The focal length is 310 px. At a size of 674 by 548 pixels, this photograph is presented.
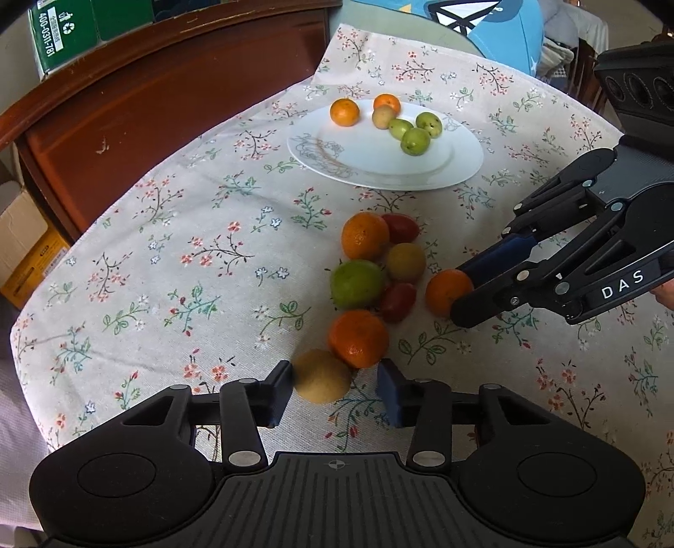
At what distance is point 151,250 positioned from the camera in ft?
0.754

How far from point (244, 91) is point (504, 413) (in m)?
0.420

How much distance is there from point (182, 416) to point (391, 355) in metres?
0.125

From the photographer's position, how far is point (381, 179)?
0.823 feet

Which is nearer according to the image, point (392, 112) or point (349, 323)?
point (349, 323)

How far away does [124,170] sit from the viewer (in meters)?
0.253

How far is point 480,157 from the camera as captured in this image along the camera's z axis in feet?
0.897

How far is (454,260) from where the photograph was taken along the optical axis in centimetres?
21.5

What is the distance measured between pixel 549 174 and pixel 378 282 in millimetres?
273

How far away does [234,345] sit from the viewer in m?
0.182

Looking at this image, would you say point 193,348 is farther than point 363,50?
No

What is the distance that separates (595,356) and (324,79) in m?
0.494

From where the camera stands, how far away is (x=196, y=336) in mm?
186

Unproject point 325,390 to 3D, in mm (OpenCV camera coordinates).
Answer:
(-6, 48, 148)

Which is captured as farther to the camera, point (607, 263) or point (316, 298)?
point (316, 298)

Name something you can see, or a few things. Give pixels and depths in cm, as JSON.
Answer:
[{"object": "white plate", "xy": [446, 169], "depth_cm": 26.8}, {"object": "orange mandarin", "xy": [359, 338], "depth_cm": 15.6}, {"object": "tan round fruit", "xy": [322, 377], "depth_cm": 14.8}]

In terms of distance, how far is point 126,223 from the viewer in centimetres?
24.8

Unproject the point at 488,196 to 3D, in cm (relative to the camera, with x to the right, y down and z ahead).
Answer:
(13.8, -8.7, 25.7)
